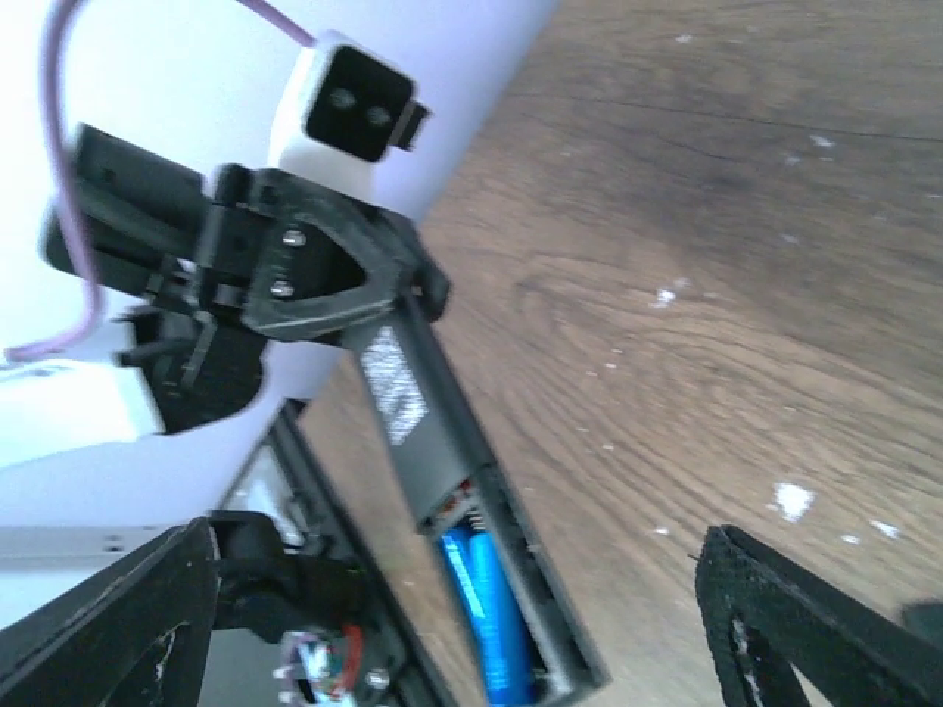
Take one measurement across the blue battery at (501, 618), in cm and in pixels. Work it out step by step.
Physical size ≈ 1.0 cm
Edges: (481, 621), (521, 616)
Apparent size = sqrt((521 - 481)^2 + (621 - 616)^2) = 40 px
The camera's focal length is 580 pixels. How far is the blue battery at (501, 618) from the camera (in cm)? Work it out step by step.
Distance = focal length * physical size / apparent size = 580 * 1.0 / 40 = 14.5 cm
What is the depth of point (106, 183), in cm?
25.0
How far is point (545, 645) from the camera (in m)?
0.134
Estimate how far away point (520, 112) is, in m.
0.624
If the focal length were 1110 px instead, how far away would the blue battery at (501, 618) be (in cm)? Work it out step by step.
Distance = focal length * physical size / apparent size = 1110 * 1.0 / 40 = 27.8 cm
